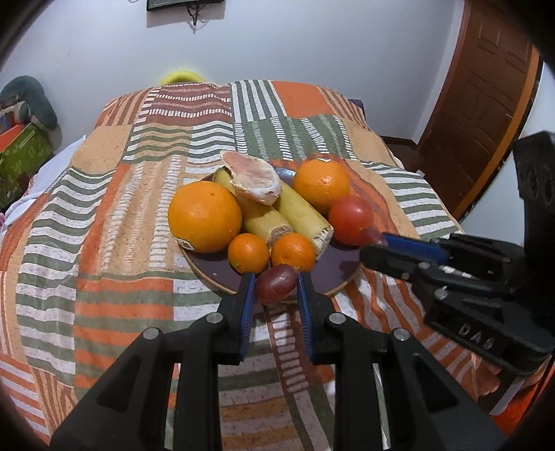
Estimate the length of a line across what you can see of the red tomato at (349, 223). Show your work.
Physical span ~ 4.8 cm
Edges: (343, 243), (358, 196)
Span in pixels = sqrt((358 - 343)**2 + (243 - 196)**2) = 49 px
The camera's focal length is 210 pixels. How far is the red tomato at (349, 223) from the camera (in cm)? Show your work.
Distance from the camera = focal length * physical span / span in pixels = 210 * 4.8 / 49 = 20.6 cm
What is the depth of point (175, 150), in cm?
28.7
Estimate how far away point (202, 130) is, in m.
0.33
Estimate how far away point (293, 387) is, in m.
0.13
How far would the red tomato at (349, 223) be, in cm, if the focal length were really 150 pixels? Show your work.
Distance from the camera = focal length * physical span / span in pixels = 150 * 4.8 / 49 = 14.7 cm
